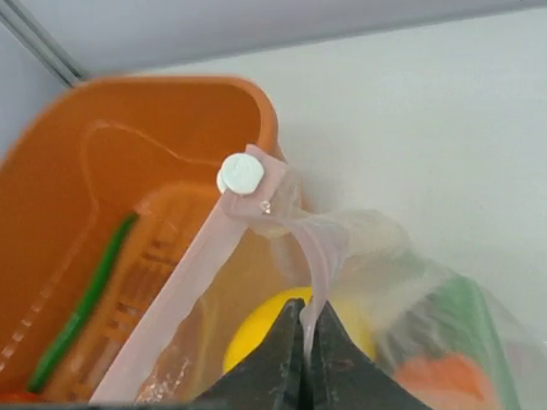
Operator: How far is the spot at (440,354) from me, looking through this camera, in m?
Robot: 0.374 m
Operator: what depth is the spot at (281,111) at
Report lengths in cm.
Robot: 66.1 cm
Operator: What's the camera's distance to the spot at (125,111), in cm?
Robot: 54.6 cm
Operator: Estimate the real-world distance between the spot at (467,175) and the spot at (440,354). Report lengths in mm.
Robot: 192 mm
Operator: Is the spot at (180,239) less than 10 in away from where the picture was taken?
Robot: no
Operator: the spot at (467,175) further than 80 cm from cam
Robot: no
